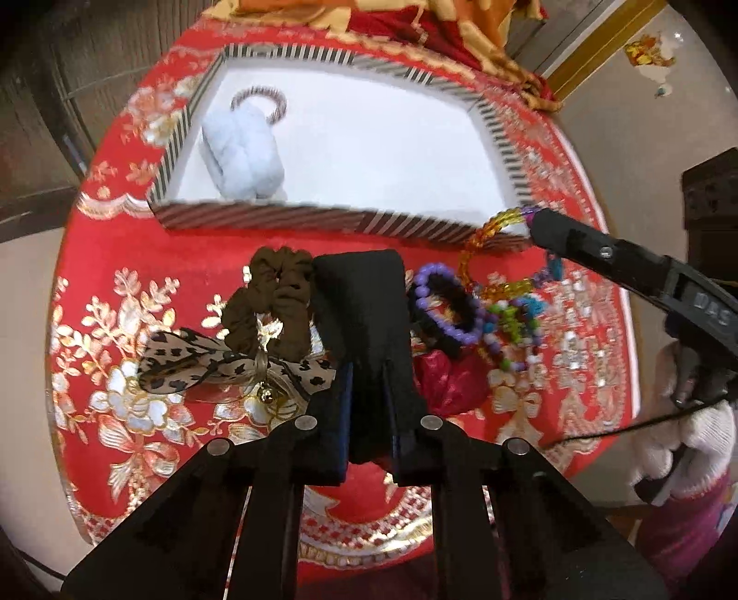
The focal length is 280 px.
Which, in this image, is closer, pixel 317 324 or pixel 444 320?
pixel 317 324

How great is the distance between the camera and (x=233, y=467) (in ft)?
0.21

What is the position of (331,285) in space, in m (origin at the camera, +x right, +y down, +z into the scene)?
(-0.018, -0.008, 0.147)

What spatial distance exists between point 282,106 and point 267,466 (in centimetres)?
28.6

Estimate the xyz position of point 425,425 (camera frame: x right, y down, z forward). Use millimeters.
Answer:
(18, 38, 79)

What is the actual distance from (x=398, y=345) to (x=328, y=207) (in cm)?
9.5

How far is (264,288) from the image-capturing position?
155mm

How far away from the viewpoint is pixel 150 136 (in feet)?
0.57

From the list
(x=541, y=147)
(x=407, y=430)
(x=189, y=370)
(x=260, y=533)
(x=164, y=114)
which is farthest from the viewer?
(x=541, y=147)

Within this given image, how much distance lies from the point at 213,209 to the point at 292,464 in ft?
0.51

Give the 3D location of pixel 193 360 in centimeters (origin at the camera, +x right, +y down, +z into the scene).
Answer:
(-8.7, 2.9, 12.2)

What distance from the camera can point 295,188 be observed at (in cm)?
20.3

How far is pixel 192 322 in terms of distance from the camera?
0.526 feet

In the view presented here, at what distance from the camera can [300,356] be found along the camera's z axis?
0.15m

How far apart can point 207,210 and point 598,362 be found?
0.45 m

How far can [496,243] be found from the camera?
0.760 feet

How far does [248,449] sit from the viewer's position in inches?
2.81

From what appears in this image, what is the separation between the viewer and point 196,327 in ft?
0.53

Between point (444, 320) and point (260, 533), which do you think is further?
point (444, 320)

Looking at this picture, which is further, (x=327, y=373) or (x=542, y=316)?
(x=542, y=316)

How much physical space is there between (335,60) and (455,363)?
0.33 metres

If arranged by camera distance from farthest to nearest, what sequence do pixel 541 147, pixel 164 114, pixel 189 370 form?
pixel 541 147 > pixel 164 114 > pixel 189 370

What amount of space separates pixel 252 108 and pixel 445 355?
23.3cm
